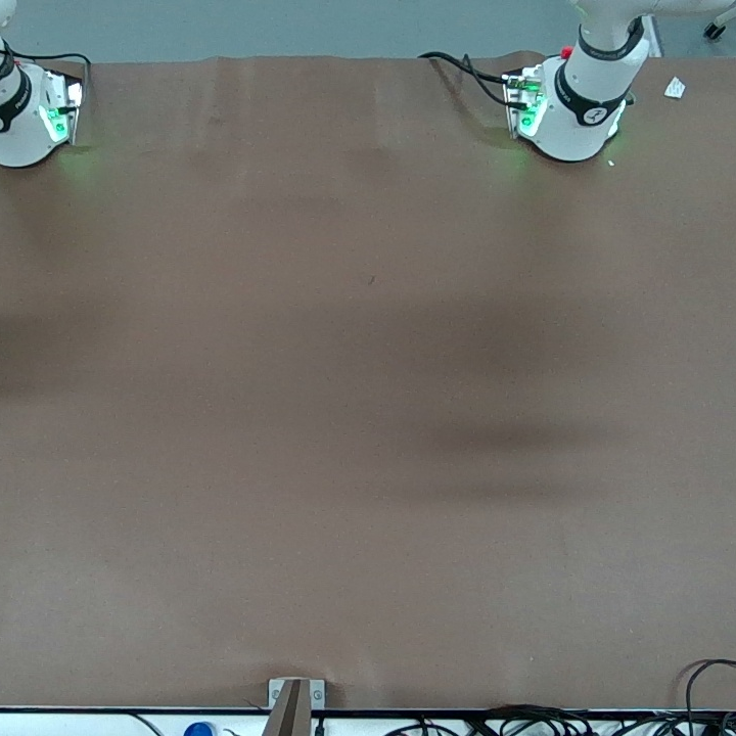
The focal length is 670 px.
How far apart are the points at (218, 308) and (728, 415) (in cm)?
86.3
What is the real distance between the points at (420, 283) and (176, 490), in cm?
55.0
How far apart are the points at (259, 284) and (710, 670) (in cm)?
90.8
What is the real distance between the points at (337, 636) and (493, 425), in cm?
41.1
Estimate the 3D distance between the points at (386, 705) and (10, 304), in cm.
90.1
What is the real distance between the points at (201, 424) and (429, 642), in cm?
48.4
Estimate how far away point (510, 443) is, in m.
1.085
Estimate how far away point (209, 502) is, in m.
1.067
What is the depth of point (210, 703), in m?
0.965
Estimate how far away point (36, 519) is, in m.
1.060
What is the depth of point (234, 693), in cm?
96.5
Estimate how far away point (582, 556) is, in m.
1.023
